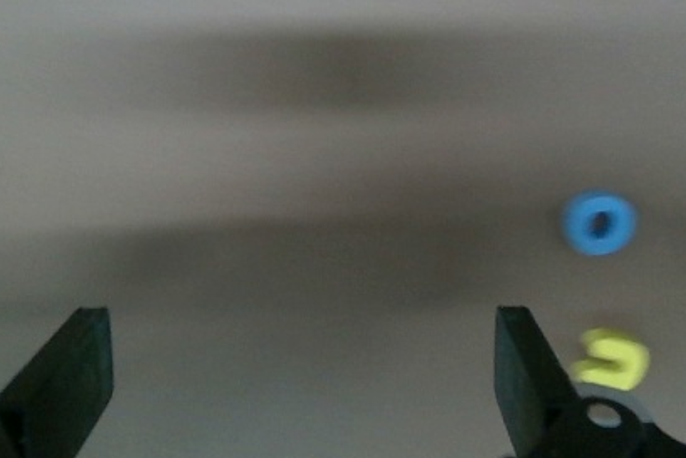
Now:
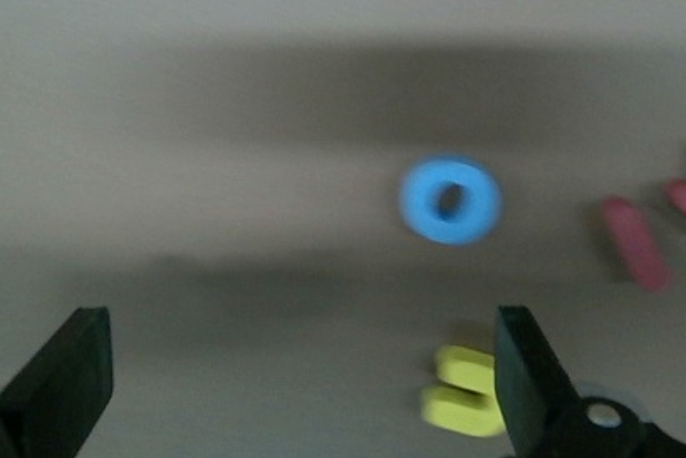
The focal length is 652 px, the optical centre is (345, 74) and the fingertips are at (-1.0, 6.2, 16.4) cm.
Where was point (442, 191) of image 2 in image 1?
[594, 218]
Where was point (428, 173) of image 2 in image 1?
[583, 205]
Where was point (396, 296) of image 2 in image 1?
[555, 296]
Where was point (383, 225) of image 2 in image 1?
[543, 244]
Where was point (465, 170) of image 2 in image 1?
[611, 201]
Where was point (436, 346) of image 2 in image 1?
[582, 330]
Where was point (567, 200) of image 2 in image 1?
[680, 216]
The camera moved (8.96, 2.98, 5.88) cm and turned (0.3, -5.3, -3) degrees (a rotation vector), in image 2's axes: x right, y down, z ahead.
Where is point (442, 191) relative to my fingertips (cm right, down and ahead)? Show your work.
In image 1: (594, 218)
Lens distortion: small
Without the rotation = (594, 218) rotated by (-0.3, 5.3, 3) degrees = (658, 243)
Shift in x = 658 - 442 = 216 px
Pixels from centre = 658 - 345 = 313 px
Depth = (focal length * move right - pixels from centre * move ahead) / shift = (652 * 8.96 - 313 * 5.88) / 216 = (5841.92 - 1840.44) / 216 = 4001.48 / 216 = 18.5 cm
Right of the camera = (x - centre x) * depth / focal length = (442 - 345) * 18.5 / 652 = 2.8 cm
Down from the camera = (y - centre y) * depth / focal length = (191 - 74) * 18.5 / 652 = 3.3 cm
From the fingertips = (right, down, depth) - fingertips = (2.8, 3.3, 18.5) - (-1.0, 6.2, 16.4) = (3.8, -2.9, 2.1) cm
If I closed now, would that point be between the fingertips? no
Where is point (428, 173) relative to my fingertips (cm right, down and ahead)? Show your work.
In image 1: (583, 205)
Lens distortion: small
Without the rotation = (583, 205) rotated by (-0.3, 5.3, 3) degrees = (647, 228)
Shift in x = 647 - 428 = 219 px
Pixels from centre = 647 - 345 = 302 px
Depth = (focal length * move right - pixels from centre * move ahead) / shift = (652 * 8.96 - 302 * 5.88) / 219 = (5841.92 - 1775.76) / 219 = 4066.16 / 219 = 18.6 cm
Right of the camera = (x - centre x) * depth / focal length = (428 - 345) * 18.6 / 652 = 2.4 cm
Down from the camera = (y - centre y) * depth / focal length = (173 - 74) * 18.6 / 652 = 2.8 cm
From the fingertips = (right, down, depth) - fingertips = (2.4, 2.8, 18.6) - (-1.0, 6.2, 16.4) = (3.4, -3.4, 2.2) cm
If I closed now, would that point be between the fingertips? no
